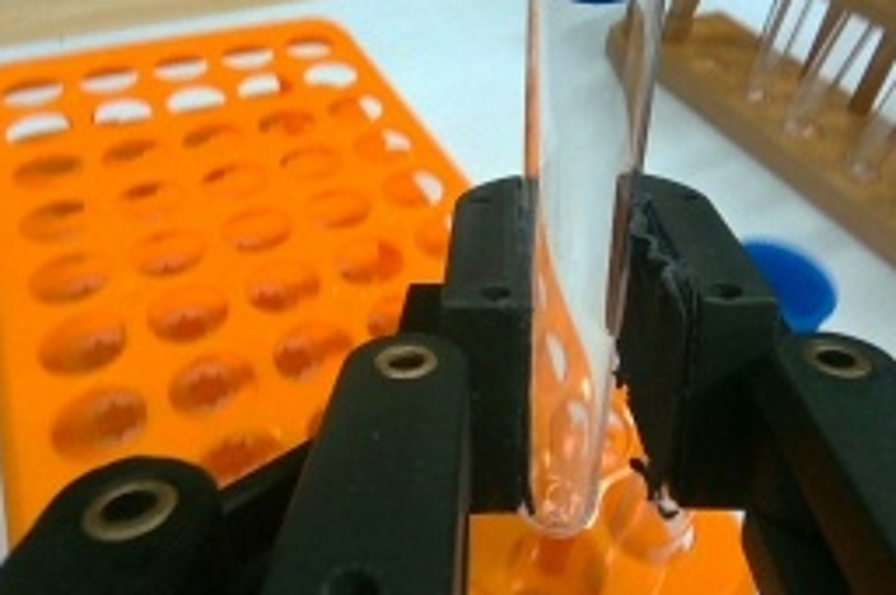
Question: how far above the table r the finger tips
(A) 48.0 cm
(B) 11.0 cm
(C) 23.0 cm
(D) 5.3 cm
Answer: B

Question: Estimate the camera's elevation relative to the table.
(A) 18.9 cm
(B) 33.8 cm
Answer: A

